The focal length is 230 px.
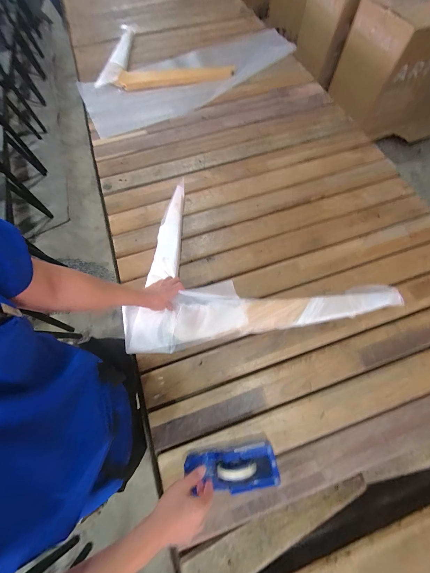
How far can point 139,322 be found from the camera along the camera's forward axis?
69.3 cm

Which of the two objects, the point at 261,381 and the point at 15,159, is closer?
the point at 261,381

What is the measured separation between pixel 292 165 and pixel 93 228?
1.63 m

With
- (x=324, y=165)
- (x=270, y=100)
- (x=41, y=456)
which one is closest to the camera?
(x=41, y=456)

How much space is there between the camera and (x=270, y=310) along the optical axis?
69.9 cm

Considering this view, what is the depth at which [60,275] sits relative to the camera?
41.1 centimetres

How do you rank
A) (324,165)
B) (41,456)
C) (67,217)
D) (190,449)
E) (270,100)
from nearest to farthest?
(41,456) → (190,449) → (324,165) → (270,100) → (67,217)

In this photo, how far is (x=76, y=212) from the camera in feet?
6.50

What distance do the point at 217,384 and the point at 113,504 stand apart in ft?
3.08

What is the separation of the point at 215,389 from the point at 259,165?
91.2cm

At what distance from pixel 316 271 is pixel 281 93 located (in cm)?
104.5

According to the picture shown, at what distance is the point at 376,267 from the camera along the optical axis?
2.642 feet

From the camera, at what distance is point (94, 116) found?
120.9cm

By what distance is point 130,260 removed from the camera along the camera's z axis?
2.791 ft

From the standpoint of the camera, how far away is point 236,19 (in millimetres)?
1517

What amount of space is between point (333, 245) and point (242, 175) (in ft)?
1.57

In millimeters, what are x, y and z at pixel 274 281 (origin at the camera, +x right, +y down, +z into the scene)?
(200, -18, 787)

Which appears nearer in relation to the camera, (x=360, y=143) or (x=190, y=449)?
(x=190, y=449)

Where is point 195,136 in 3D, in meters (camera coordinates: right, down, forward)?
(-0.092, -0.713, 1.104)

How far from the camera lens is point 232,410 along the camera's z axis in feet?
2.12

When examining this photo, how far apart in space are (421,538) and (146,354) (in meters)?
0.82

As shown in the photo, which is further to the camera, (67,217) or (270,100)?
(67,217)

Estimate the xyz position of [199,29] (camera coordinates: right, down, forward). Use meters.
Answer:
(-0.116, -1.890, 1.709)
